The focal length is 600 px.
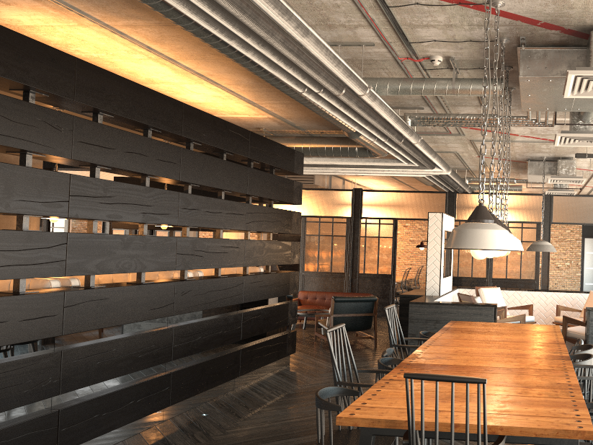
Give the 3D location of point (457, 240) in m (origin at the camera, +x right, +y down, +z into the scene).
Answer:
(0.75, 0.08, 2.81)

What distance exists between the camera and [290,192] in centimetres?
786

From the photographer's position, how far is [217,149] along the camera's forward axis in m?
6.40

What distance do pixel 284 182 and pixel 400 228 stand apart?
996 cm

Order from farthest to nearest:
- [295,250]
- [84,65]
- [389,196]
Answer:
1. [389,196]
2. [295,250]
3. [84,65]

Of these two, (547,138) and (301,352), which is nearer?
(547,138)

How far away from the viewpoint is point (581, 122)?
5540mm

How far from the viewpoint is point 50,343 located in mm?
4532

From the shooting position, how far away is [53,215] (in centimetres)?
446

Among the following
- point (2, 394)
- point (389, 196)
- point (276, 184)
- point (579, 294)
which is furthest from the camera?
point (389, 196)

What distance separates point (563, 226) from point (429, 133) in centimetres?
932

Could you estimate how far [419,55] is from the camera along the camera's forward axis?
4.79 metres

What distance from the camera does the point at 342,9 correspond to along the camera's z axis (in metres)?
4.05

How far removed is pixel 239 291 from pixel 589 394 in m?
3.97

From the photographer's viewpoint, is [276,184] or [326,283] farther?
[326,283]

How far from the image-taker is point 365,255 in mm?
13676

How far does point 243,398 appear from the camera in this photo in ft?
20.9

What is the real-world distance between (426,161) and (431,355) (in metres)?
4.23

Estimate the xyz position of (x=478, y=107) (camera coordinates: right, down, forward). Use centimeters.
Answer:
(190, -126, 625)

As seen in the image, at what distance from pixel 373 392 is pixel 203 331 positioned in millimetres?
3191

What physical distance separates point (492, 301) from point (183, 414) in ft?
19.3

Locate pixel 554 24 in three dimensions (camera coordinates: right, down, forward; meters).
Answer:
(1.69, -1.35, 3.78)

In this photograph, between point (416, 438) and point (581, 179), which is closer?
point (416, 438)
